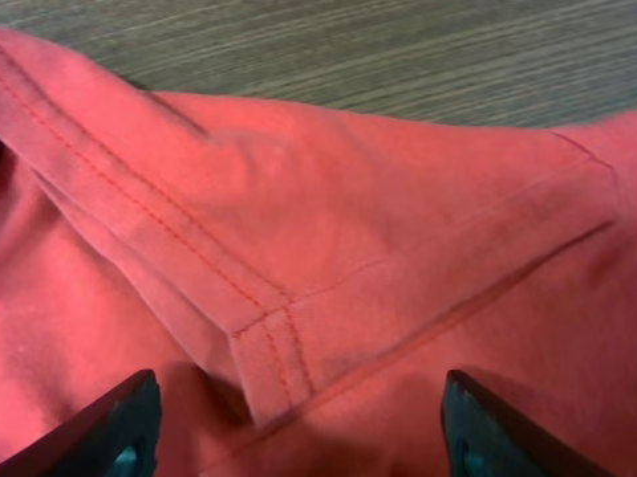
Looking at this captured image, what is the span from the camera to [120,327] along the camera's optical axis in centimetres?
10.4

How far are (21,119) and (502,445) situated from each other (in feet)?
0.405

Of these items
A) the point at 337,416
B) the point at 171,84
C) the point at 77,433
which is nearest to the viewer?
the point at 77,433

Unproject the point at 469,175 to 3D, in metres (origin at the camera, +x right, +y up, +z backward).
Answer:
(0.039, 0.016, -0.113)

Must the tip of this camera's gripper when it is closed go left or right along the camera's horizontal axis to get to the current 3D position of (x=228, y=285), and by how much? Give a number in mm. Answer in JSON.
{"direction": "left", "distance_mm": 17}

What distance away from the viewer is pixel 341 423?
0.098 m

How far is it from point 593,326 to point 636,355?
0.037 feet

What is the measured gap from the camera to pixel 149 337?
104mm

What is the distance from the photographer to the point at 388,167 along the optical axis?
0.114m

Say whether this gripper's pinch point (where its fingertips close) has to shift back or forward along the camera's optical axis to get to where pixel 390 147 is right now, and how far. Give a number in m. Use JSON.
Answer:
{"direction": "forward", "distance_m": 0.021}

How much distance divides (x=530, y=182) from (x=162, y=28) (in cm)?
12.0

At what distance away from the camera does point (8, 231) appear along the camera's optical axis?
0.356 feet

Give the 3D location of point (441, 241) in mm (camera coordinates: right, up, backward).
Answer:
(30, -1, -106)

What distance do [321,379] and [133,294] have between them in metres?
0.051

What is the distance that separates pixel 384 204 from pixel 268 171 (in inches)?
1.22

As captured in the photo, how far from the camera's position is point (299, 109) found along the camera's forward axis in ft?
0.390

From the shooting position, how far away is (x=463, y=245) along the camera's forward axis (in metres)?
0.106

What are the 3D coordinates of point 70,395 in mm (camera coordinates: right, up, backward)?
(-59, -38, -100)

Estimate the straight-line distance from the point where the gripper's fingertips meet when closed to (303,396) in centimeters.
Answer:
0.3

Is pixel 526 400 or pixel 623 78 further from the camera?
pixel 623 78

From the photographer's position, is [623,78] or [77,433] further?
[623,78]

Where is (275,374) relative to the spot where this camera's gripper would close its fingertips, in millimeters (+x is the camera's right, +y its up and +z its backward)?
(-6, 3, -1)

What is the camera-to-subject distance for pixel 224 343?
0.100 metres

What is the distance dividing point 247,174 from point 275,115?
0.063 ft

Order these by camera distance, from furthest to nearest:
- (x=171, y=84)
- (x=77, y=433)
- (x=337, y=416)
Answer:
1. (x=171, y=84)
2. (x=337, y=416)
3. (x=77, y=433)

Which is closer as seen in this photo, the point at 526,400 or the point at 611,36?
the point at 526,400

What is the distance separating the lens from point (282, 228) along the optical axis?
4.30 inches
